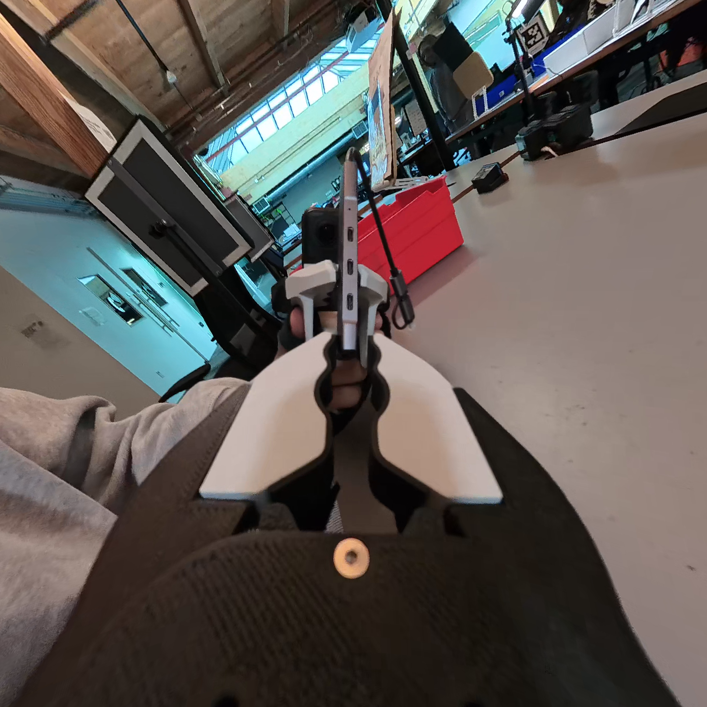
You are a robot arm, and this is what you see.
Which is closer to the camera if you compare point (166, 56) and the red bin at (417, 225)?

The red bin at (417, 225).

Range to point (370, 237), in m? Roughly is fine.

Roughly 0.43 meters.

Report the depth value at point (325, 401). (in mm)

Roughly 105 millimeters.

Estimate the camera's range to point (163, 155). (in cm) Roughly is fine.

Roughly 62 centimeters.

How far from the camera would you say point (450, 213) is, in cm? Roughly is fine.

Roughly 44 centimeters.

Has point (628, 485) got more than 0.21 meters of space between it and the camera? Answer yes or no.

No.

